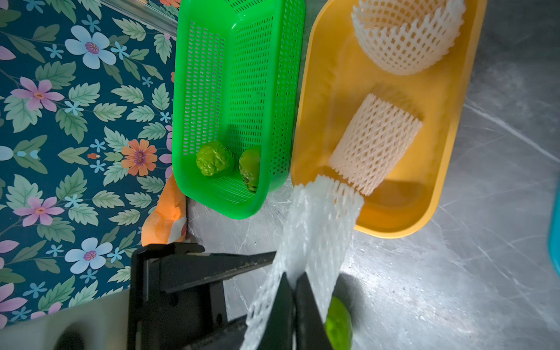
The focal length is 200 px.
The spot at pixel column 463, row 26 — depth, in inches?
Answer: The distance between the camera and the spot at pixel column 463, row 26 comes out to 6.8 inches.
The spot at pixel column 484, row 167 — depth, in inches?
Answer: The distance between the camera and the spot at pixel column 484, row 167 comes out to 7.9 inches.
The spot at pixel column 225, row 179 — depth, in inches?
Answer: The distance between the camera and the spot at pixel column 225, row 179 comes out to 16.3 inches.
The spot at pixel column 78, row 199 — depth, in inches?
Answer: The distance between the camera and the spot at pixel column 78, row 199 comes out to 20.0 inches.
The spot at pixel column 322, row 58 — depth, in inches?
Answer: The distance between the camera and the spot at pixel column 322, row 58 comes out to 10.3 inches.
The spot at pixel column 230, row 212 — depth, in inches?
Answer: The distance between the camera and the spot at pixel column 230, row 212 comes out to 11.5 inches.
How far from the spot at pixel column 463, row 26 is the spot at pixel column 230, row 212, in inches?
Answer: The 3D distance between the spot at pixel column 230, row 212 and the spot at pixel column 463, row 26 comes to 12.7 inches.
